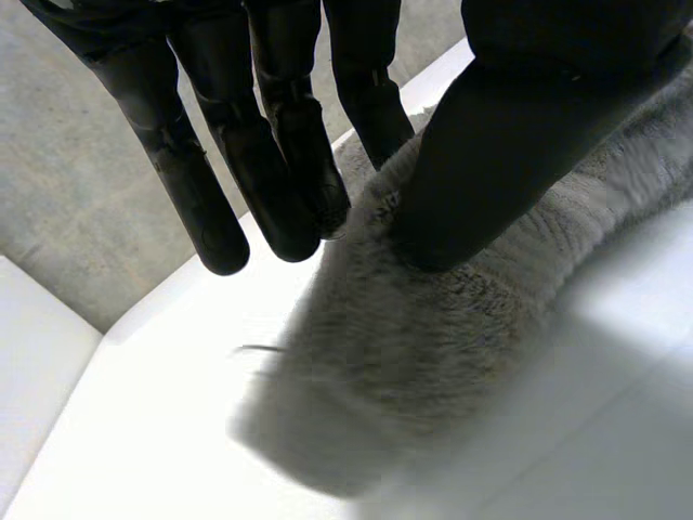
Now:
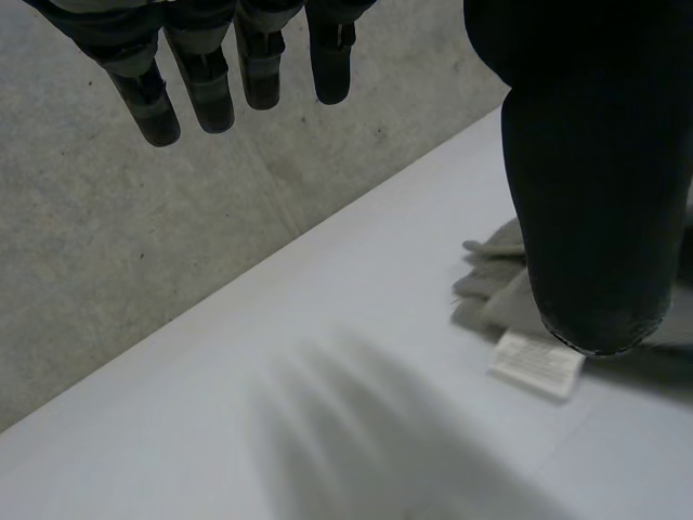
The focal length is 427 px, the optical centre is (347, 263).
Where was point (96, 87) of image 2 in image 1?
out of view
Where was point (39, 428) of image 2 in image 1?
[183, 279]
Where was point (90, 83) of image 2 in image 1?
out of view
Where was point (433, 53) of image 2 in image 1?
out of view
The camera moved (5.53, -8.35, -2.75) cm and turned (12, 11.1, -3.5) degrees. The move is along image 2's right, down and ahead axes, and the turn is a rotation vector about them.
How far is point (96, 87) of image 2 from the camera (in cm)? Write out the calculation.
Match in image 1: out of view, so can't triangulate
Estimated depth ≈ 53.7 cm
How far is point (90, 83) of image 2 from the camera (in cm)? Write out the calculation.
Match in image 1: out of view, so can't triangulate
Estimated depth ≈ 53.4 cm
